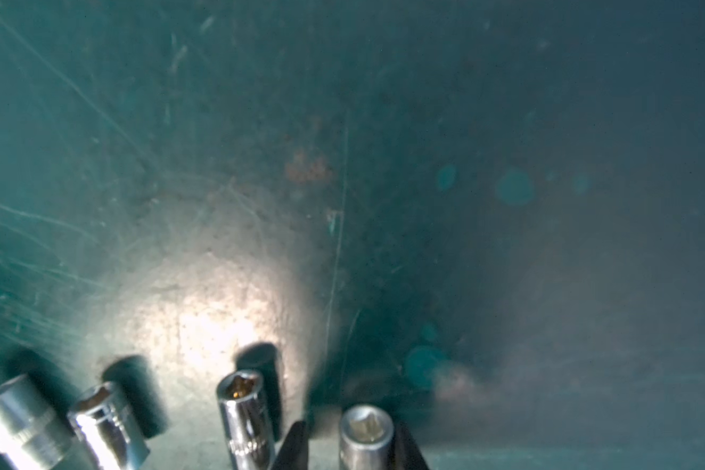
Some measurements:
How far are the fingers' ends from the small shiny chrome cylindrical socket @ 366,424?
1.5 centimeters
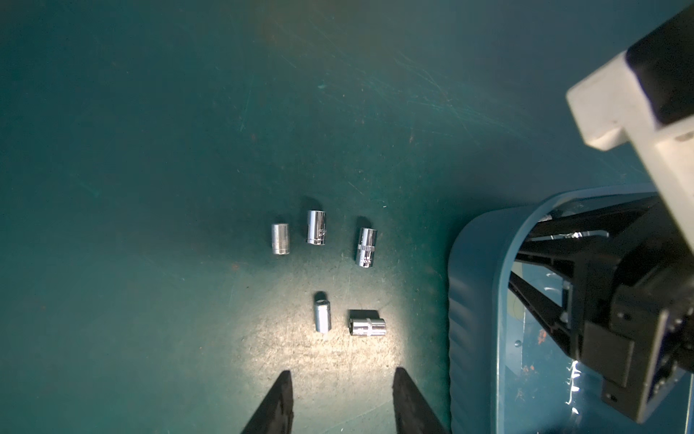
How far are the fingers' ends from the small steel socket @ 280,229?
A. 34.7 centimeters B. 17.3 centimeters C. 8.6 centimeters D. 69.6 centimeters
C. 8.6 centimeters
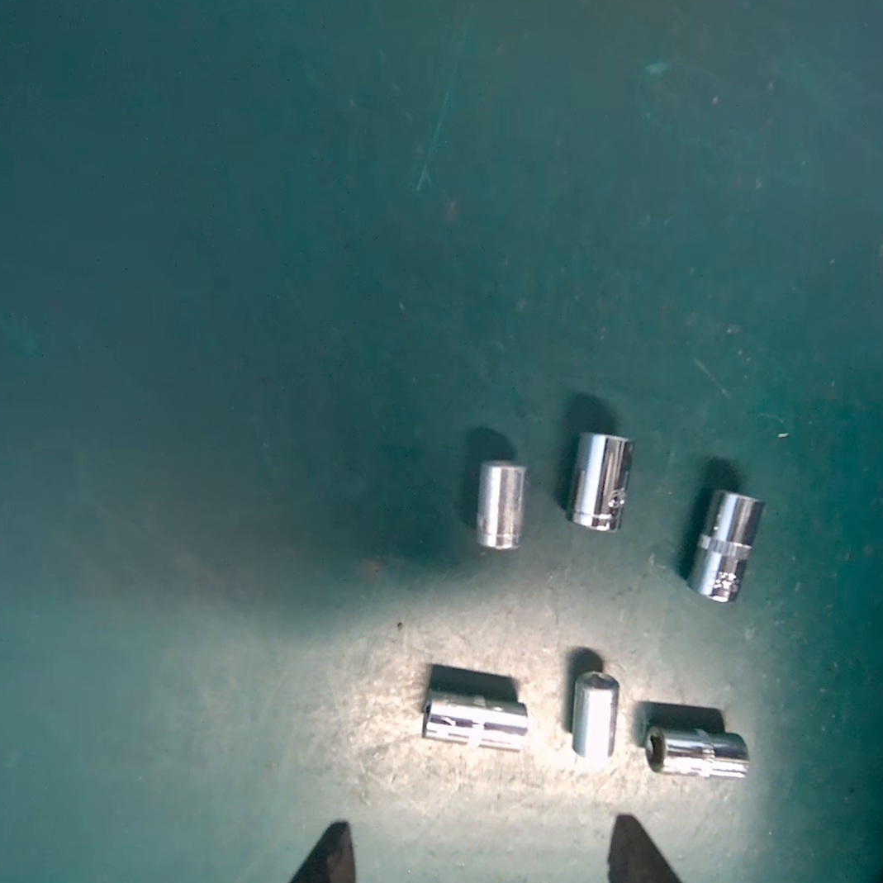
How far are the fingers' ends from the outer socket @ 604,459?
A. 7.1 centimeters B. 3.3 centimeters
A. 7.1 centimeters
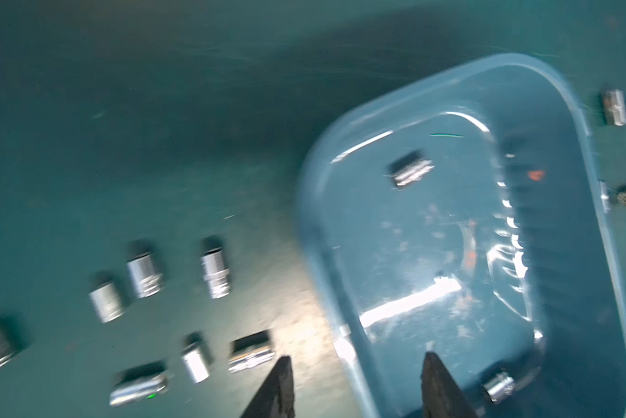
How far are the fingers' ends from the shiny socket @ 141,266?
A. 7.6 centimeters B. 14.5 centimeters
B. 14.5 centimeters
